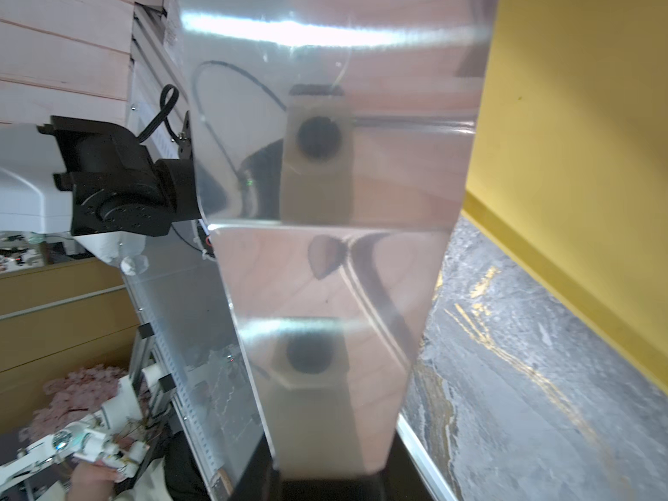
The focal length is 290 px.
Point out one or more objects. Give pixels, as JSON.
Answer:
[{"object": "shiny metal scraper", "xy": [328, 172]}]

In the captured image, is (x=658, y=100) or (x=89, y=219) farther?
(x=89, y=219)

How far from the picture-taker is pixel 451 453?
21.4 cm

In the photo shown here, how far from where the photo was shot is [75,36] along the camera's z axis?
42.2 cm

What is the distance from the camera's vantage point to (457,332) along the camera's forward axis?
19.3 cm

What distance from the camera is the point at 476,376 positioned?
19.0 cm

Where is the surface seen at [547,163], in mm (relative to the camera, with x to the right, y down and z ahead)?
(105, -40, 143)

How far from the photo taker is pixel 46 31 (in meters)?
0.40

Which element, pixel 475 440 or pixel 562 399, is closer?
pixel 562 399

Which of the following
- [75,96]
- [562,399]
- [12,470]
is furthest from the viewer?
[12,470]

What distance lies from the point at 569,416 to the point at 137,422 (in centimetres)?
87.7

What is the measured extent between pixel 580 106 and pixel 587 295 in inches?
3.29

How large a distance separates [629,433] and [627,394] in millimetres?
20

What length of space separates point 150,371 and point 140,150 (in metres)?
0.66

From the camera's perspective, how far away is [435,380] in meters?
0.21

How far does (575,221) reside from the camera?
0.14 m

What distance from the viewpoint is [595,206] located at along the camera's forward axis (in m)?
0.14

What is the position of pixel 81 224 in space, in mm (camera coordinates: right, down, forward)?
(-186, -18, 212)
